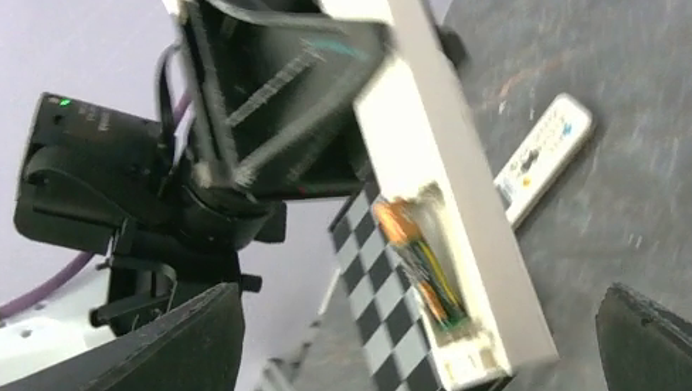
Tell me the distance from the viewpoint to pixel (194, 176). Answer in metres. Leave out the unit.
0.30
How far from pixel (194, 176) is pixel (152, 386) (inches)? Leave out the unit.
8
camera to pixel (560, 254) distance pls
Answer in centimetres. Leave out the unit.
46
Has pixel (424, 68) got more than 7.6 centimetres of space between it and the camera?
yes
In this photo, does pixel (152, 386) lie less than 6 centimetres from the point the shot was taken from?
no
